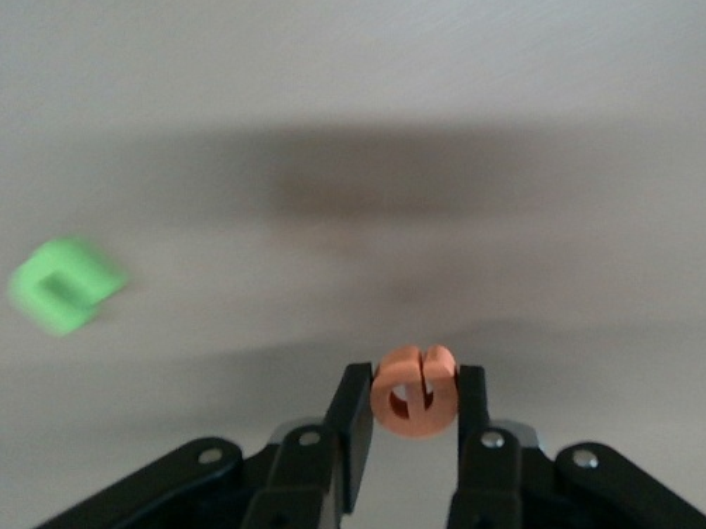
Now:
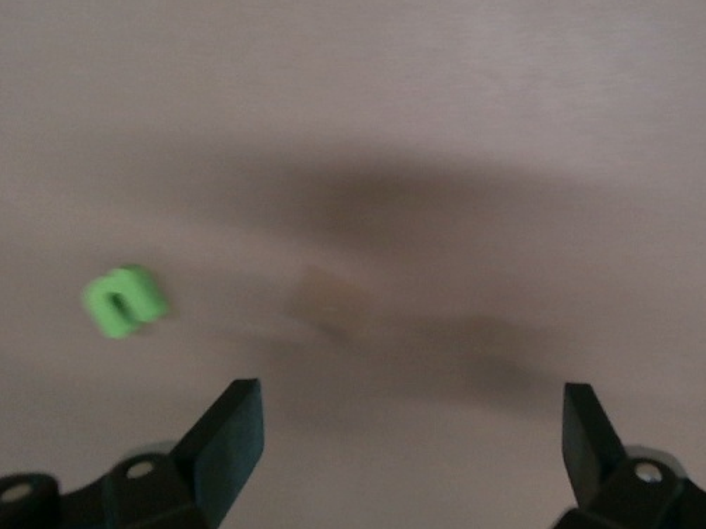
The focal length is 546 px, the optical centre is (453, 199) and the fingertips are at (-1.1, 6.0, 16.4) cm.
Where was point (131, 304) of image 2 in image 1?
[76, 282]
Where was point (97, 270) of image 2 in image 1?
[23, 253]
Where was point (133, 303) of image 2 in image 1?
[78, 280]
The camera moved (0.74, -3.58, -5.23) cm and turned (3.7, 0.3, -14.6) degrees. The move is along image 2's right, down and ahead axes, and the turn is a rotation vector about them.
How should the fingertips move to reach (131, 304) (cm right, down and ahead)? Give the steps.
Match in image 1: (76, 282)
Lens distortion: small
With the camera's turn undone = (76, 282) rotated by (-3.7, -0.3, 14.6) degrees = (56, 219)
Disparity in y = 219 - 304 = -85 px
Pixels from centre = 219 - 199 = 20 px
Depth = (focal length * move down - pixels from centre * move ahead) / disparity = (546 * (-3.58) - 20 * (-5.23)) / (-85) = (-1954.68 - (-104.6)) / (-85) = -1850.08 / (-85) = 21.8 cm
Right of the camera ~ -13.0 cm
Down from the camera ~ 4.2 cm
Offset = (right, down, depth) - fingertips = (-13.0, 4.2, 21.8) - (-1.1, 6.0, 16.4) = (-11.9, -1.8, 5.4) cm
Between the fingers? no
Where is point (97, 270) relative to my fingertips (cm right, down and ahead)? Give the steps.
Match in image 1: (23, 253)
Lens distortion: small
With the camera's turn undone = (23, 253) rotated by (-3.7, -0.3, 14.6) degrees = (13, 177)
Disparity in y = 177 - 270 = -93 px
Pixels from centre = 177 - 199 = -22 px
Depth = (focal length * move down - pixels from centre * move ahead) / disparity = (546 * (-3.58) - (-22) * (-5.23)) / (-93) = (-1954.68 - 115.06) / (-93) = -2069.74 / (-93) = 22.3 cm
Right of the camera = (x - centre x) * depth / focal length = (97 - 453) * 22.3 / 546 = -14.5 cm
Down from the camera = (y - centre y) * depth / focal length = (270 - 199) * 22.3 / 546 = 2.9 cm
Offset = (right, down, depth) - fingertips = (-14.5, 2.9, 22.3) - (-1.1, 6.0, 16.4) = (-13.4, -3.1, 5.9) cm
Between the fingers? no
